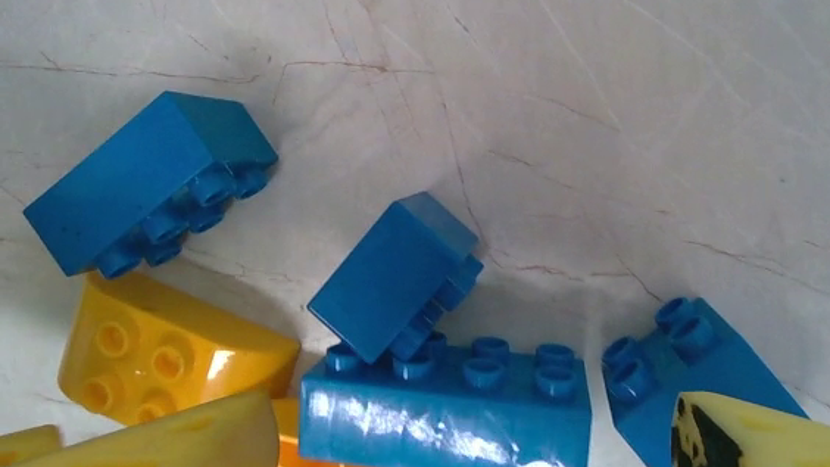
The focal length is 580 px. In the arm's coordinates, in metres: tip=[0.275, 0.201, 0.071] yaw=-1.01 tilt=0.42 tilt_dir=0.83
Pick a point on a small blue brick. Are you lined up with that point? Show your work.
Small blue brick: pixel (395, 277)
Spot straight below the gripper: (493, 350)
Gap right in the image ≈ -0.020 m
Gap up in the image ≈ 0.019 m
Image right, in the arm's axes = (cos(yaw), sin(yaw)) = (cos(-1.01), sin(-1.01)) = (0.532, -0.847)
Image up, in the arm's axes = (-sin(yaw), cos(yaw)) = (0.847, 0.532)
Move = gap right × image right + gap up × image up = -0.020 × (0.532, -0.847) + 0.019 × (0.847, 0.532) = (0.005, 0.027) m
Target = tip + move = (0.275, 0.201) + (0.005, 0.027) = (0.280, 0.228) m
Length of the move = √(0.005² + 0.027²) = 0.027 m
Lined up (within 0.02 m)? 0.027 ≥ 0.02, so no
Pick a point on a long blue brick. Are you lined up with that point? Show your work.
Long blue brick: pixel (449, 416)
Spot straight below the gripper: (493, 350)
Gap right in the image ≈ -0.009 m
Gap up in the image ≈ -0.011 m
Image right, in the arm's axes = (cos(yaw), sin(yaw)) = (cos(-1.01), sin(-1.01)) = (0.532, -0.847)
Image up, in the arm's axes = (-sin(yaw), cos(yaw)) = (0.847, 0.532)
Move = gap right × image right + gap up × image up = -0.009 × (0.532, -0.847) + (-0.011) × (0.847, 0.532) = (-0.014, 0.002) m
Target = tip + move = (0.275, 0.201) + (-0.014, 0.002) = (0.261, 0.203) m
Length of the move = √((-0.014)² + 0.002²) = 0.014 m
Lined up (within 0.02 m)? 0.014 < 0.02, so yes
